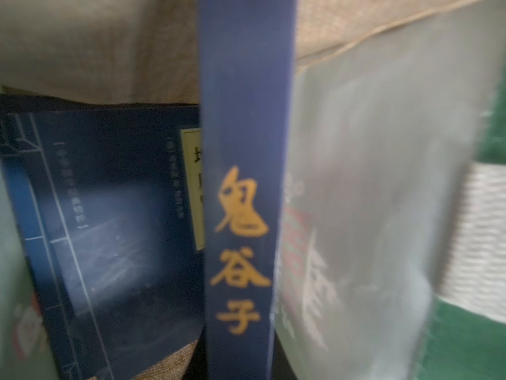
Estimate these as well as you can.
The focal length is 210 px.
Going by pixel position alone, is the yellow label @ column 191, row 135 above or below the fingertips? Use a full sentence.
In the picture, the yellow label @ column 191, row 135 is above the fingertips.

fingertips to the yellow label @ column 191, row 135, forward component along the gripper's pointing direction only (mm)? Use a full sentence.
In the gripper's forward direction, the gap from the tips to the yellow label @ column 191, row 135 measures 92 millimeters.

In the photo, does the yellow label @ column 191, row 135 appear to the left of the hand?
Yes.

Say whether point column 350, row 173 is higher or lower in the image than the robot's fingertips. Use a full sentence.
Point column 350, row 173 is higher in the image.

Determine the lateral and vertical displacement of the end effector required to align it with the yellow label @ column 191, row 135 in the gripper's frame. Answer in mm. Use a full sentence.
The sideways and vertical offset from the gripper's axis to the yellow label @ column 191, row 135 is 34 millimeters to the left and 51 millimeters up.

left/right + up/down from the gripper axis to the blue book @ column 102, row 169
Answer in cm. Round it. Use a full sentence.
The alignment correction needed for the blue book @ column 102, row 169 in the gripper's own frame is 9 centimeters to the left and 4 centimeters up.

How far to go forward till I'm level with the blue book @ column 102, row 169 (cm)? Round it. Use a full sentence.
Projected onto the approach axis, the distance from the fingertips to the blue book @ column 102, row 169 comes to 7 centimeters.

